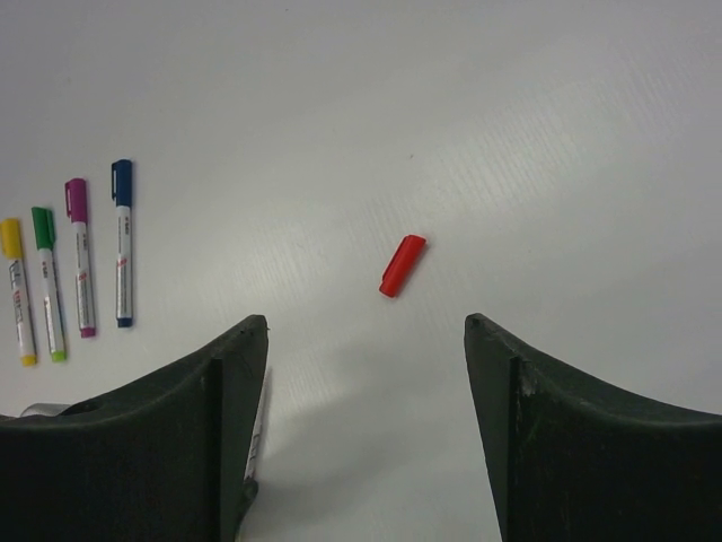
Which side of the gripper, from the camera's view, would an incorrect description put the green-capped pen at (x=41, y=215) on, right or left? right
If only the right half of the picture were blacked out, would the blue pen at (x=121, y=191) be mostly blacked out too? no
Which side edge of the frame is the blue pen at (x=121, y=191) closest to: right or left? left
